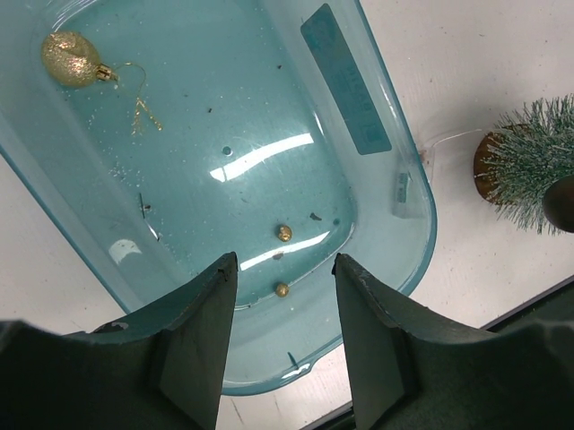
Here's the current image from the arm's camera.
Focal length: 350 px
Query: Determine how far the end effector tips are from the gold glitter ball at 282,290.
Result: Right now, the gold glitter ball at 282,290 is 0.212 meters from the gripper tips.
